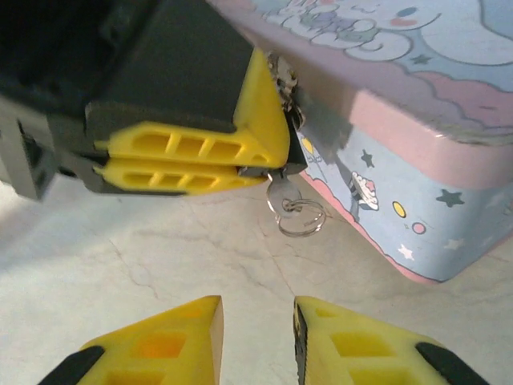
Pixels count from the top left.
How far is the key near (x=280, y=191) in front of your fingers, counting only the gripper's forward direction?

Approx. 4.6 cm.

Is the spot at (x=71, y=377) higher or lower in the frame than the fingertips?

Lower.

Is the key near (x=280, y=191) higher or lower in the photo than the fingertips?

Higher.

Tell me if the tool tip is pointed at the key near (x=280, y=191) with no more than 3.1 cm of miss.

Yep.

